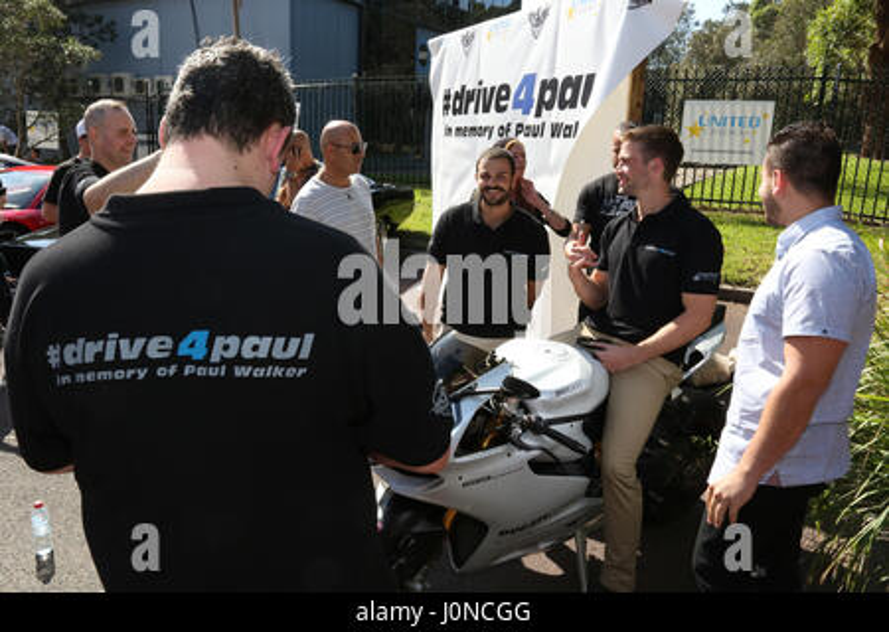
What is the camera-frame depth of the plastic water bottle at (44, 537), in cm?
305.7
